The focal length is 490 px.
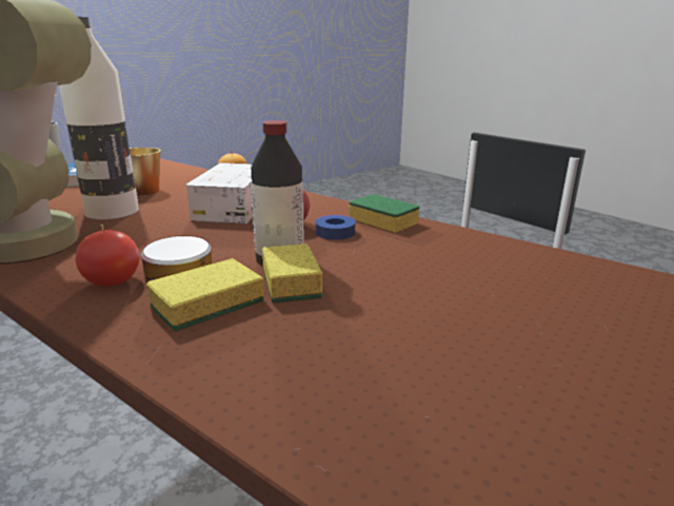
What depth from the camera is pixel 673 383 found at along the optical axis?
1.434ft

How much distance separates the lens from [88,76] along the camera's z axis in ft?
2.460

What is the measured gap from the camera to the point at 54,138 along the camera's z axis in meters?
1.067

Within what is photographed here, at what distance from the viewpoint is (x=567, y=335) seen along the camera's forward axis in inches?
19.99

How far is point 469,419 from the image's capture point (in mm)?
393

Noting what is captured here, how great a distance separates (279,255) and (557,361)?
0.329m

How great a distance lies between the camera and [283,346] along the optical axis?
0.486m

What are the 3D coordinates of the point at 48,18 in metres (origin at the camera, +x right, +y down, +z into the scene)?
(-0.342, -0.278, 0.585)

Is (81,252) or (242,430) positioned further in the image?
(81,252)

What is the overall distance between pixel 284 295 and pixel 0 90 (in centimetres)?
41.2

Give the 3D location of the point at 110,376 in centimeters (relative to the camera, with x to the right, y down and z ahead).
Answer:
(-20.8, 11.3, 45.1)

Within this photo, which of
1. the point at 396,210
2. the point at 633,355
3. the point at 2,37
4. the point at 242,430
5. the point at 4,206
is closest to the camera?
the point at 242,430

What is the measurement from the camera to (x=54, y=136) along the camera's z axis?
1.066 m

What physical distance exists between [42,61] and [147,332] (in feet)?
1.125

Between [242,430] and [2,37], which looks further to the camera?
[2,37]

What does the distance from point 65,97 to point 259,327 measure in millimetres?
526

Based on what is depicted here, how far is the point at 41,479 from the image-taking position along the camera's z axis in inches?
55.13

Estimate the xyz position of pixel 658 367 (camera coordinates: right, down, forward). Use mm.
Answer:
(300, 106, 459)

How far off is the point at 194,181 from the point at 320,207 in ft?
0.745

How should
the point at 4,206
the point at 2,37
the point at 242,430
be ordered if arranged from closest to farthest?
1. the point at 242,430
2. the point at 2,37
3. the point at 4,206

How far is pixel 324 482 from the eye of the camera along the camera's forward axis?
1.098 feet

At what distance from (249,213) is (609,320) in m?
0.549

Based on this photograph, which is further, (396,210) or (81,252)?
(396,210)
